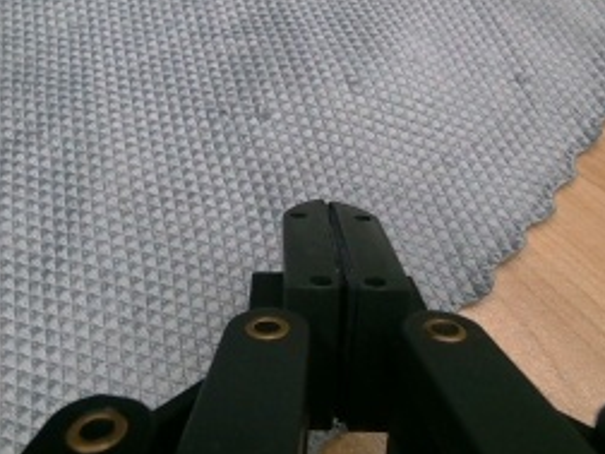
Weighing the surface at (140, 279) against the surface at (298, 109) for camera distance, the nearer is the surface at (140, 279).
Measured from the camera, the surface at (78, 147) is 12.8 centimeters away.
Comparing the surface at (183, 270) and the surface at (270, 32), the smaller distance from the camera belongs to the surface at (183, 270).
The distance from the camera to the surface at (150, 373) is 9.0 centimeters.
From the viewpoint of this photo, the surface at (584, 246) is 12.3 centimeters away.
